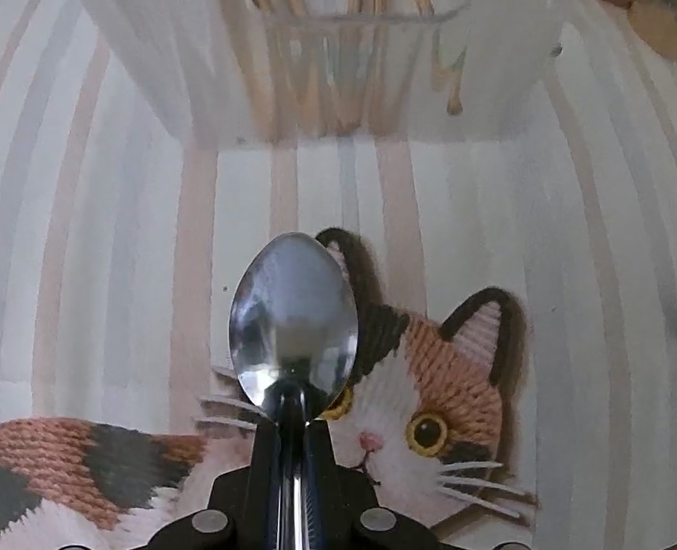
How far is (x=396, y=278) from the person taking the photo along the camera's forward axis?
0.17 metres

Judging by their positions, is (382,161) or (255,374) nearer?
(255,374)

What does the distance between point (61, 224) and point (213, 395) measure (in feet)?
0.34

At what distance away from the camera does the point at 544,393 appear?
16.0 cm

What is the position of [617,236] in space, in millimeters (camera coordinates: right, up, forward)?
(132, 21, 181)

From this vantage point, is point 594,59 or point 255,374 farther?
point 594,59

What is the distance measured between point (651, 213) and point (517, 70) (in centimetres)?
11.4

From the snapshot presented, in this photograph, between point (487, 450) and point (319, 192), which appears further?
point (319, 192)

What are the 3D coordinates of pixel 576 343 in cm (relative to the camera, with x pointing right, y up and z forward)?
(10.0, -2.6, 16.6)

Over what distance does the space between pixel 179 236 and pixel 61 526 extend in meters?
0.13

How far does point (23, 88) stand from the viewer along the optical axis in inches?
7.53

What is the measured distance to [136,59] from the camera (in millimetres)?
115

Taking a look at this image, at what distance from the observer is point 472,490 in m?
0.15

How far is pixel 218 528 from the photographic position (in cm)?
6.5

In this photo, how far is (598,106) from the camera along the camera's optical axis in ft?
0.66

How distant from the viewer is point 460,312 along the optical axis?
0.548ft

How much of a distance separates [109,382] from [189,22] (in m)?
0.13
